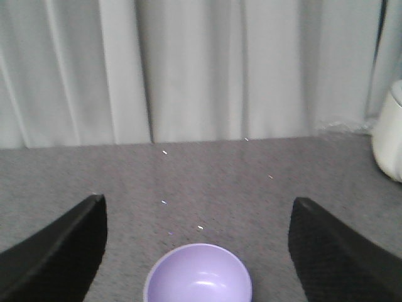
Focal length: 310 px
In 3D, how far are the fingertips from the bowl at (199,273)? ~0.369 m
